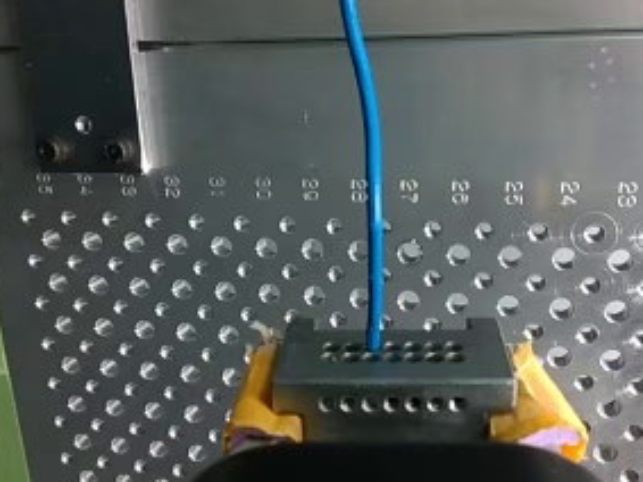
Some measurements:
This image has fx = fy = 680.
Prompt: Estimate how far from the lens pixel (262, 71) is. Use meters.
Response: Pixel (262, 71) sits about 0.269 meters away.

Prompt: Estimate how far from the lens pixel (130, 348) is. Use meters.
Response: Pixel (130, 348) sits about 0.322 meters away.

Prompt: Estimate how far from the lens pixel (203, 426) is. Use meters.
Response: Pixel (203, 426) sits about 0.318 meters away.

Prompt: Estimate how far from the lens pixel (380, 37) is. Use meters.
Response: Pixel (380, 37) sits about 0.254 meters away.

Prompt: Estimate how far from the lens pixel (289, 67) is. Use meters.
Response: Pixel (289, 67) sits about 0.266 meters away.

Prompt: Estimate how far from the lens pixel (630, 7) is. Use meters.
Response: Pixel (630, 7) sits about 0.227 meters away.

